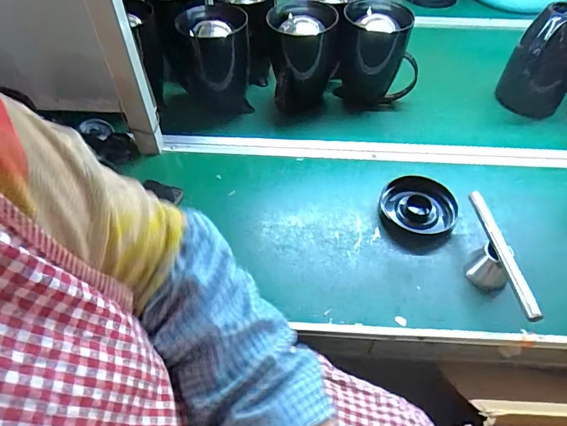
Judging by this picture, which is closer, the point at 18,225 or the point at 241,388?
the point at 18,225

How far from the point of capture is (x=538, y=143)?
2.758ft

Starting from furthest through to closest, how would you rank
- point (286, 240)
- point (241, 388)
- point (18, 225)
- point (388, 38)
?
point (388, 38), point (286, 240), point (241, 388), point (18, 225)

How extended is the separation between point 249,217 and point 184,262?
13.87 inches

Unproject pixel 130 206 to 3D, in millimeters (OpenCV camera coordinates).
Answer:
(-111, -5, 302)

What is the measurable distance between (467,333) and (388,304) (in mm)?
107

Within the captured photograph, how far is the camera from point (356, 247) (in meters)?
0.644

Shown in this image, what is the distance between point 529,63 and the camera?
77.2 cm

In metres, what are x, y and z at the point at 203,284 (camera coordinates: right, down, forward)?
(-0.062, 0.054, 0.323)

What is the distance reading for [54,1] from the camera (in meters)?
0.572

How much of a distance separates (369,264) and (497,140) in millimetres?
450

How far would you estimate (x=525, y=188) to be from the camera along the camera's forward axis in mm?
718

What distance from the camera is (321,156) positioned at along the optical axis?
775mm

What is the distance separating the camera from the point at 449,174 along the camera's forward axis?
730 millimetres

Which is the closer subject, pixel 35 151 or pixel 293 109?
pixel 35 151

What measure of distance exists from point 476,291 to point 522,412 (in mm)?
157

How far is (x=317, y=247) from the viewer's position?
0.645 m

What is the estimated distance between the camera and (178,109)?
2.960 feet

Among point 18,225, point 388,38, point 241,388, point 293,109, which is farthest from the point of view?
point 293,109

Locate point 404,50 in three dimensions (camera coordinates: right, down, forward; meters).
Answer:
(0.240, -0.322, 0.790)

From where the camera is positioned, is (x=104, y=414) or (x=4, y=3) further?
(x=4, y=3)

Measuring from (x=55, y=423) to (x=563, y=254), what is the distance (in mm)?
714

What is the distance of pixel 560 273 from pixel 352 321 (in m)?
0.347
